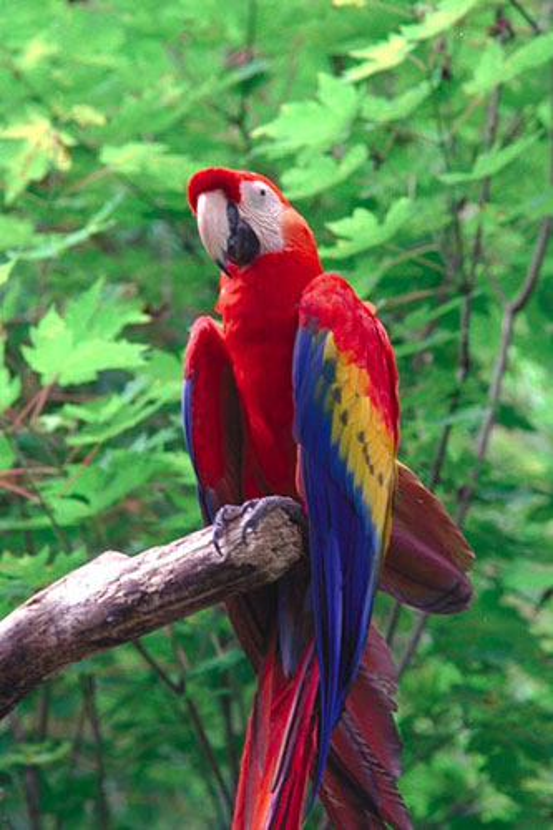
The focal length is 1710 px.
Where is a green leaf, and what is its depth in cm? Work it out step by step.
Location: (83, 339)
Edge pixels: (29, 362), (145, 316)
Apparent size = sqrt((145 - 29)**2 + (362 - 316)**2) = 125 px
Physical size ~ 11.5 cm
Distance = focal length * physical size / apparent size = 1710 * 11.5 / 125 = 157.3 cm
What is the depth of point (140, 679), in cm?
200.1
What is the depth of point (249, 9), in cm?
191.0
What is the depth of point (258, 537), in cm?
138.0
